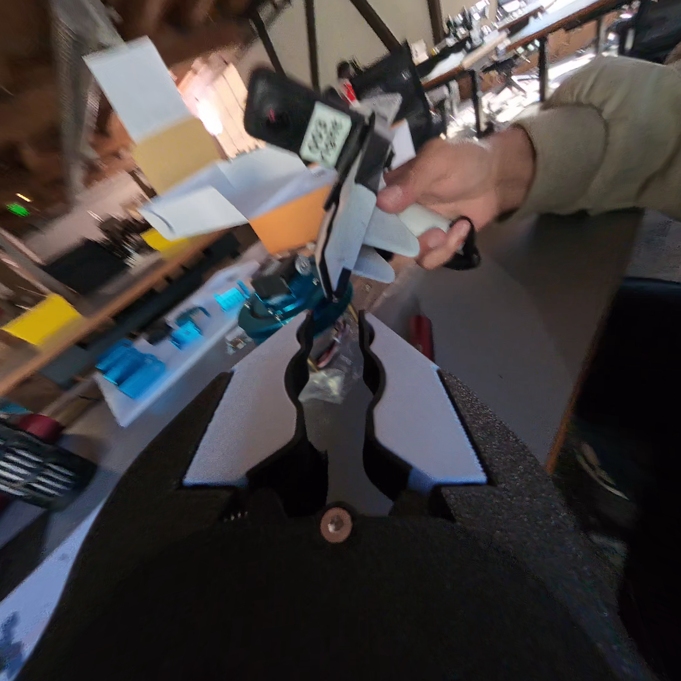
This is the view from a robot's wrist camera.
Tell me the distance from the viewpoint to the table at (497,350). The table at (497,350) lies at roughly 8.7in from the camera.
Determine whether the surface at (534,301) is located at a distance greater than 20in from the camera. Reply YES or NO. NO.
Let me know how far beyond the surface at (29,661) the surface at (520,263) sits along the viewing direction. The surface at (520,263) is farther from the camera than the surface at (29,661) by 9.4in.
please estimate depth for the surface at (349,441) From where the picture was taken, the surface at (349,441) is about 8.7in away.
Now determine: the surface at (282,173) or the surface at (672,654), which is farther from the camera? Given the surface at (282,173) and the surface at (672,654), the farther one from the lens is the surface at (282,173).
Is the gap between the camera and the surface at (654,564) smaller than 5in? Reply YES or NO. NO.
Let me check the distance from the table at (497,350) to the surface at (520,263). The actual distance between the table at (497,350) and the surface at (520,263) is close to 4.5in.
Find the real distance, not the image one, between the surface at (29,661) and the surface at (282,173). The Euclidean distance from the surface at (29,661) to the surface at (282,173) measures 38.3in.
